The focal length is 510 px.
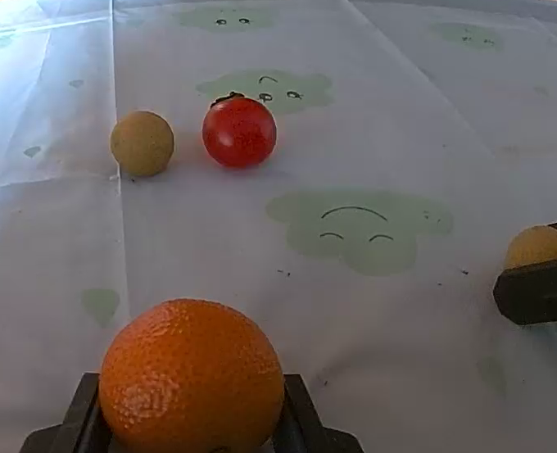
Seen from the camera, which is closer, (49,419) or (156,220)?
(49,419)

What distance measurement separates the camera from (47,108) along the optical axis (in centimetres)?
21.1

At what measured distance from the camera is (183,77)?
9.45 inches

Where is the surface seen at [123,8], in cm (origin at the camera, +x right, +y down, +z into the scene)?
(-9.8, -14.8, 30.4)

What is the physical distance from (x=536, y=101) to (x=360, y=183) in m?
0.166

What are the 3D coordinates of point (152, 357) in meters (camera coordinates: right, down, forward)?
(-0.024, 0.025, 0.092)

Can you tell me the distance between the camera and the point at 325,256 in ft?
0.535

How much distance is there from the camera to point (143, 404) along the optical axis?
0.088m

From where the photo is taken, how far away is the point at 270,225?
0.171 m

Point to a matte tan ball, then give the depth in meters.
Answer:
(142, 143), 0.174 meters

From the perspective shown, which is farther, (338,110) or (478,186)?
(338,110)

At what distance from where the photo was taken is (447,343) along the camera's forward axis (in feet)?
0.469

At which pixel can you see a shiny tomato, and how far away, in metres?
(239, 131), 0.181 metres

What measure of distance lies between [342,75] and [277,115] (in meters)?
0.058

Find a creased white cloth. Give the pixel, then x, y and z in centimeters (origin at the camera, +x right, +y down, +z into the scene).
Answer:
[358, 80], at (4.4, -7.6, 25.7)

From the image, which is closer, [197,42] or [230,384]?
[230,384]

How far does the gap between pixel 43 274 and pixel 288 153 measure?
0.107m

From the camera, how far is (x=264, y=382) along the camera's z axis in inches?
3.80

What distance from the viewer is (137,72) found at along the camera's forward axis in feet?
0.789
